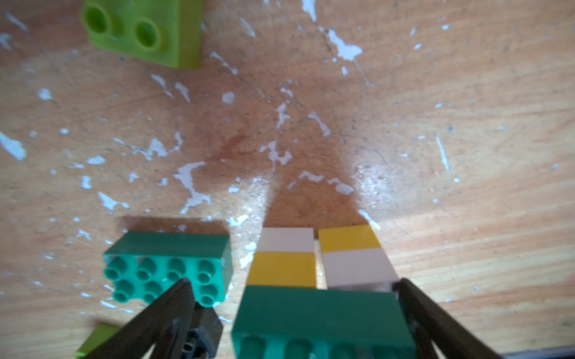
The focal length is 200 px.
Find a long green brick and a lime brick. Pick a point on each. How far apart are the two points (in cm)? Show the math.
Long green brick: pixel (292, 323), depth: about 7.1 cm
Lime brick: pixel (150, 30), depth: about 7.3 cm
Offset in the image plane: about 11.0 cm
Depth offset = 7.3 - 7.1 = 0.2 cm
Total distance = sqrt(offset in the image plane^2 + depth offset^2) = sqrt(11.0^2 + 0.2^2) = 11.0 cm
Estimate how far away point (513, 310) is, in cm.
15.0
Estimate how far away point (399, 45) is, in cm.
8.9
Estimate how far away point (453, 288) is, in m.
0.142
